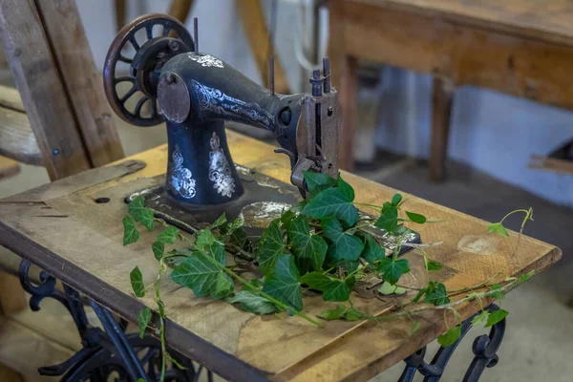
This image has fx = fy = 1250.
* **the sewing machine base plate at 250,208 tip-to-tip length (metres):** 0.36
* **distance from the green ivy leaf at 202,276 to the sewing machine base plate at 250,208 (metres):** 0.21
